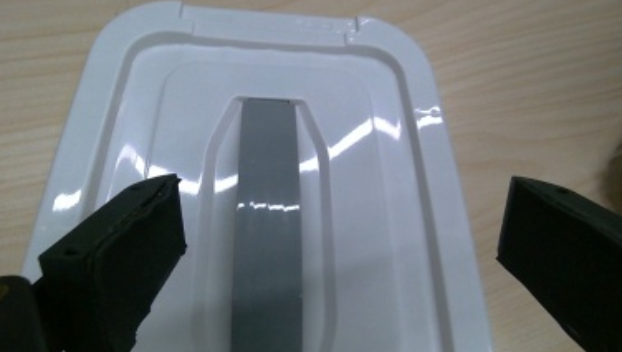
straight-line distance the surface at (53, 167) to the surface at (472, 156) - 19.2 cm
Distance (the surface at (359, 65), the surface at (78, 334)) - 16.7 cm
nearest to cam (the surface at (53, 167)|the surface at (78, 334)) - The surface at (78, 334)
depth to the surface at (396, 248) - 15.7 cm
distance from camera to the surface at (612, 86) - 21.6 cm
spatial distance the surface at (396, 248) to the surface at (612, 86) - 17.9 cm
